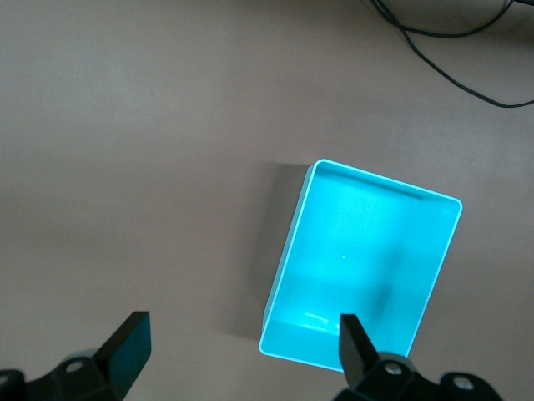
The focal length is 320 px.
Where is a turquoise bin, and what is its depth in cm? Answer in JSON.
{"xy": [370, 237], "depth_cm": 59.7}
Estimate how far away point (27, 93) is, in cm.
53.6
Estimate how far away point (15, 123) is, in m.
0.542
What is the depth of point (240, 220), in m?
0.583
